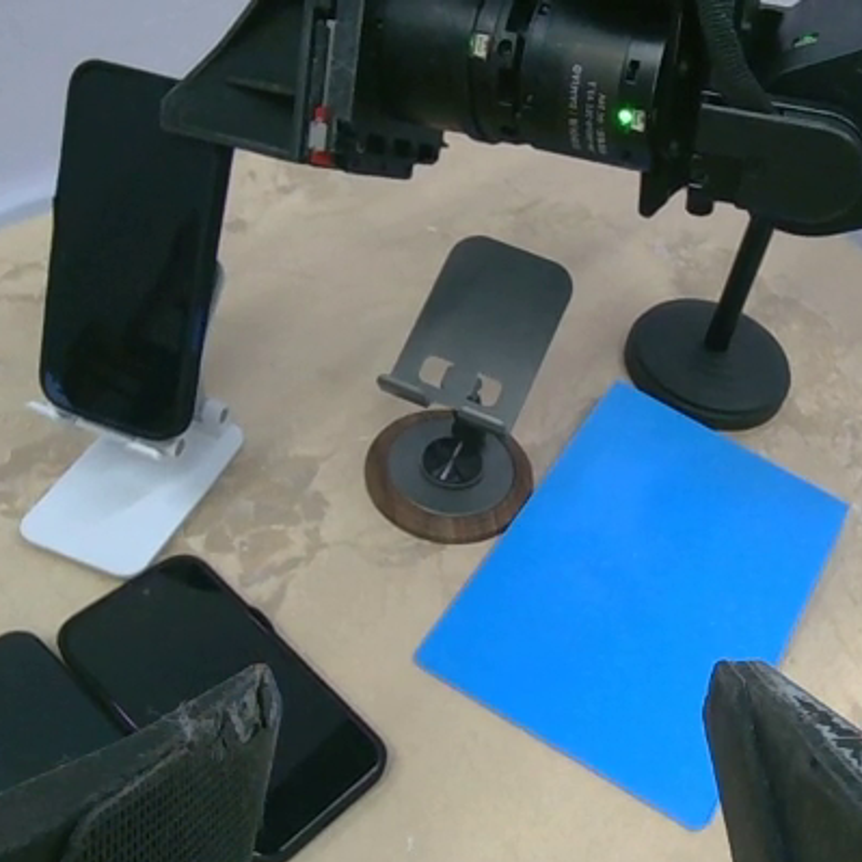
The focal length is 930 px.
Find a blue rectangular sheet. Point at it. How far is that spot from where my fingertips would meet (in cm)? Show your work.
Where the fingertips would meet: pixel (511, 684), depth ≈ 14.8 cm
Blue rectangular sheet: pixel (636, 595), depth ≈ 49.6 cm
Forward = object depth - fingertip depth = 49.6 - 14.8 = 34.8 cm
Right of the fingertips ≈ 4.8 cm
Down from the fingertips ≈ 1.1 cm
Straight-line distance = √(forward² + right² + down²) = √(34.8² + 4.8² + 1.1²) = 35.1 cm
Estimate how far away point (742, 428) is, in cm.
59.8
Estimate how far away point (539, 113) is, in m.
0.313
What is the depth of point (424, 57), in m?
0.315
